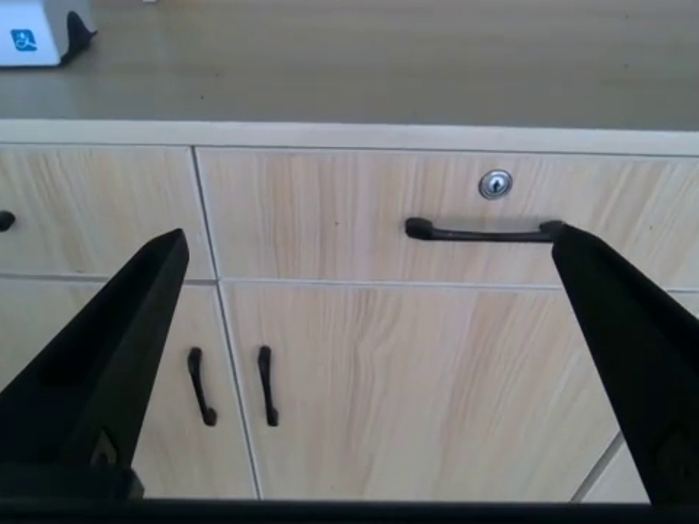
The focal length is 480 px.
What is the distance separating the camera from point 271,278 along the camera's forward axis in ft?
1.405

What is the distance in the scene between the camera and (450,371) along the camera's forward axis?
1.718ft

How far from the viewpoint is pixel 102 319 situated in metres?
0.086

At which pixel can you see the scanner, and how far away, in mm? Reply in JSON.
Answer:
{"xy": [0, 34], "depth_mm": 397}

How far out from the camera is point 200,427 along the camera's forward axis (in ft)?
1.933

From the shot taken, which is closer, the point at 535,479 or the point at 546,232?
the point at 546,232

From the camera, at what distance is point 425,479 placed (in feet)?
2.248

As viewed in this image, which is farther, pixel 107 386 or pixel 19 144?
pixel 19 144

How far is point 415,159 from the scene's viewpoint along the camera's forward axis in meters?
0.355

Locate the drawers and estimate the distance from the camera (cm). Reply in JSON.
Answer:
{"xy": [356, 189], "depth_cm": 37.1}

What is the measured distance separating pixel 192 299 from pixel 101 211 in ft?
0.369

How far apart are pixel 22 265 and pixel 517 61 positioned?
50.0cm

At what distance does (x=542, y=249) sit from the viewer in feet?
1.350

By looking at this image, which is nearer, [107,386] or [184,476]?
[107,386]

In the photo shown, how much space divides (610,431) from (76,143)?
673 mm

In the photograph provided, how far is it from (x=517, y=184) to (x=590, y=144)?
5.6 centimetres

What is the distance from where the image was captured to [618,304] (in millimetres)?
99

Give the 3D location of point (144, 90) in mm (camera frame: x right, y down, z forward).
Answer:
(-166, -139, 380)

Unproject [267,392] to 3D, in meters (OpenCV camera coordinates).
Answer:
(-0.089, 0.141, 0.510)
